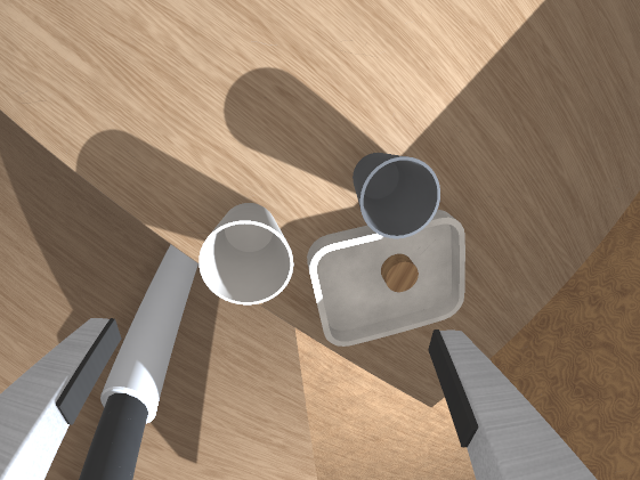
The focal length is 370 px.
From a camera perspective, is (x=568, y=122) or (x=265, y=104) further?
(x=568, y=122)

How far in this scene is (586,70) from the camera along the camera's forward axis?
14.71 inches

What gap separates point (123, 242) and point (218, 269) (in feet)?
1.999

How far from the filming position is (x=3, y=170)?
625 mm

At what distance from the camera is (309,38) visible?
1.079 ft

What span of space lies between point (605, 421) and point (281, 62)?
691 mm

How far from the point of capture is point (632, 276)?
52.4 centimetres

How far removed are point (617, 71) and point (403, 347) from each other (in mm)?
523

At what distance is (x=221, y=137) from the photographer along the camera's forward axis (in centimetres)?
35.8

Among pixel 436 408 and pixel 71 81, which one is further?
pixel 436 408

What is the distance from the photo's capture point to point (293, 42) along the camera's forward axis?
32.9cm

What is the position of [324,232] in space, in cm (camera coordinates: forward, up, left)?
(41.7, 0.9, -0.5)

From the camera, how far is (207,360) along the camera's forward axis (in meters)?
0.740

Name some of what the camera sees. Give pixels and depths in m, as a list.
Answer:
- tray (366,290): 0.453 m
- cylinder (399,273): 0.424 m
- cup (396,194): 0.396 m

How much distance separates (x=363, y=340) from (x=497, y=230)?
227mm

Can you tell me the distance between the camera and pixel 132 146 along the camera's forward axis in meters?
0.345

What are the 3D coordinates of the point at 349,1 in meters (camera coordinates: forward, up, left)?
(0.318, 0.238, -0.031)
